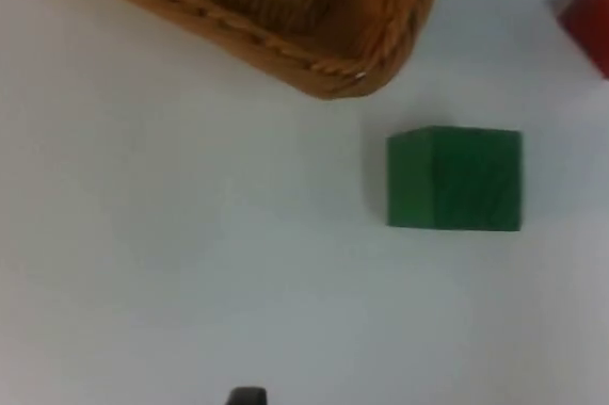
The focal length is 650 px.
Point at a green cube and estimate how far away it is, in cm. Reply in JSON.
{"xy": [455, 178], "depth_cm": 30.5}
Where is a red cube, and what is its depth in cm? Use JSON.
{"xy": [597, 20], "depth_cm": 35.0}
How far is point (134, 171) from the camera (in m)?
0.312
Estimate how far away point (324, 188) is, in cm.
33.8
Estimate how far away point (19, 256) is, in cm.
30.0
